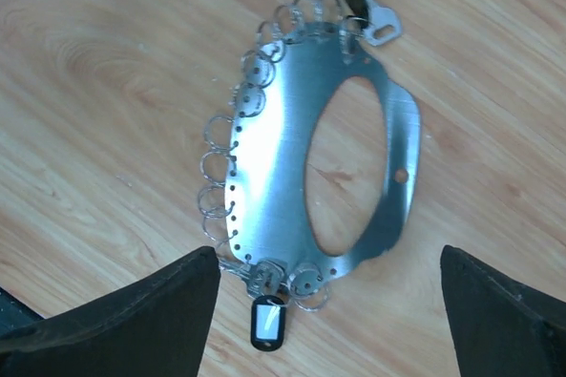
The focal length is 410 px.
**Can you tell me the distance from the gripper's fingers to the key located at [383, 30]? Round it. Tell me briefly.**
7 inches, roughly.

